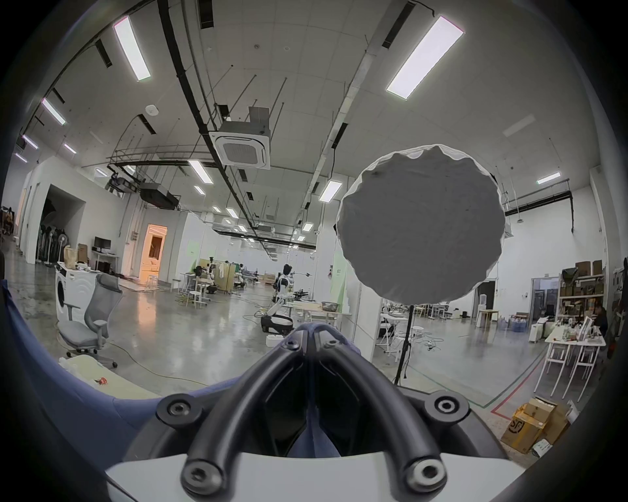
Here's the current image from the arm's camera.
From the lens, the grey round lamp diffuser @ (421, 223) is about 0.70 m away.
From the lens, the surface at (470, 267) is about 0.68 m away.
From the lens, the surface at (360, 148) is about 4.71 m away.
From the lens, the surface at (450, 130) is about 3.13 m away.
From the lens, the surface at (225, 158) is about 2.95 m away.
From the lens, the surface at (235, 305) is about 5.52 m away.
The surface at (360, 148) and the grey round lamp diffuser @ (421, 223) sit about 4.98 m from each other.
